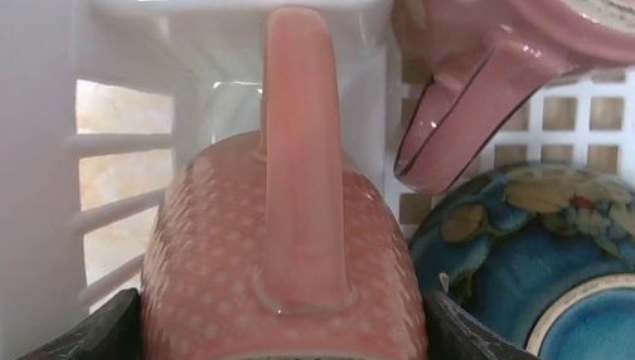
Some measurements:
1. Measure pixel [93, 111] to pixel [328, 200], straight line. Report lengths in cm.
I'd say 17.5 cm.
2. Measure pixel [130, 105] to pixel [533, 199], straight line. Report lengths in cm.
I'd say 17.1 cm.
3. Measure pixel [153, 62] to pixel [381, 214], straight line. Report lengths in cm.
I'd say 10.1 cm.
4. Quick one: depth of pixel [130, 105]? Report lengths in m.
The camera is 0.242 m from pixel [130, 105].
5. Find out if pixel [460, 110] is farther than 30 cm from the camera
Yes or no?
No
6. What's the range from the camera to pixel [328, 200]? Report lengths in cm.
10.3 cm or so.
